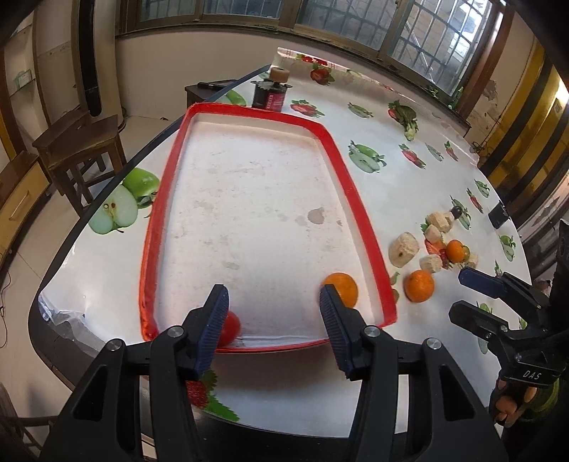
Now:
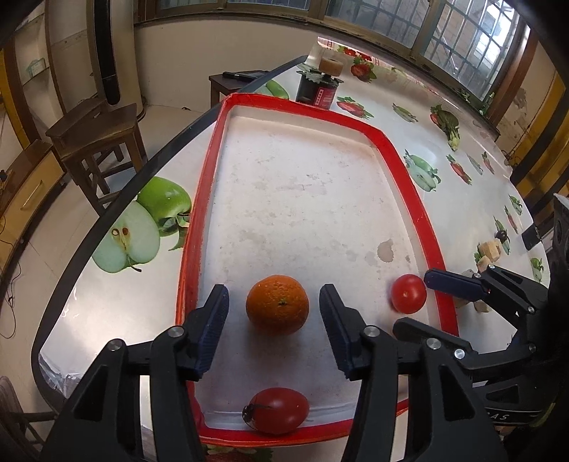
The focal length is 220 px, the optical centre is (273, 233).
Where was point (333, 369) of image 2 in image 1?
[265, 303]
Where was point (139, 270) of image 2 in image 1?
[122, 232]
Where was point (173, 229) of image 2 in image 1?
[148, 204]
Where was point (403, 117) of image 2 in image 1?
[357, 114]
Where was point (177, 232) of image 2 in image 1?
[150, 205]
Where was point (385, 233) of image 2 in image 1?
[317, 203]
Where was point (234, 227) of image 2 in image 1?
[191, 199]
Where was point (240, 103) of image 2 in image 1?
[201, 111]
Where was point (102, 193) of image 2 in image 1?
[86, 201]
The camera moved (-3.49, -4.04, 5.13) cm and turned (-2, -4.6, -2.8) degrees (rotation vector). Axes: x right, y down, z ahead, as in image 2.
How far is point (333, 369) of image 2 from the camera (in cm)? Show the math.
In image 1: (265, 303)
Lens distortion: too large to triangulate
Depth by eye ≈ 12.3 cm
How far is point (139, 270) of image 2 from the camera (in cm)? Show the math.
In image 1: (122, 232)
Lens distortion: too large to triangulate
Depth by eye ≈ 13.1 cm
